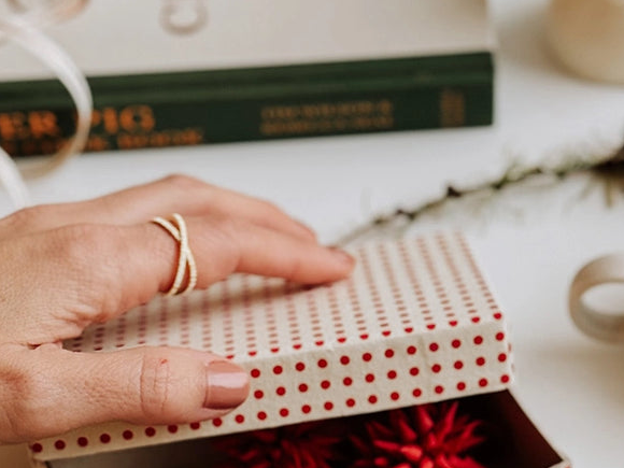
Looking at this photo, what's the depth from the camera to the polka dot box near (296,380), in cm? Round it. 56 centimetres
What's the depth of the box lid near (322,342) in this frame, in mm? 562 millimetres
